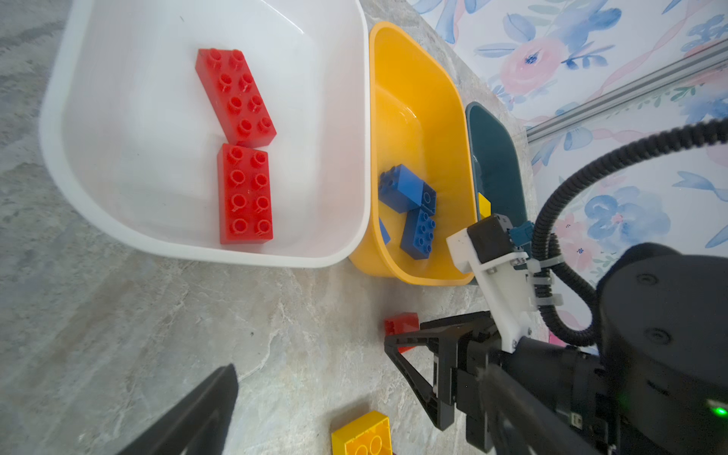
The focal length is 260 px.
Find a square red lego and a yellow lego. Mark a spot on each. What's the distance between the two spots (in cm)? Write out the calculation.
Square red lego: pixel (243, 185), depth ~ 18.1 cm
Yellow lego: pixel (362, 438), depth ~ 20.5 cm
Difference across the image ~ 20.5 cm
Depth difference = 20.5 - 18.1 = 2.4 cm
Straight-line distance = sqrt(difference across the image**2 + depth difference**2) = sqrt(20.5**2 + 2.4**2) = 20.6 cm
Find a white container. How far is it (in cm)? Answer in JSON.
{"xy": [132, 138], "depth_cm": 16.1}
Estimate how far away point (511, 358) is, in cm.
17.7
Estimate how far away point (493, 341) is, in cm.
17.4
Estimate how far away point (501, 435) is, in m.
0.082
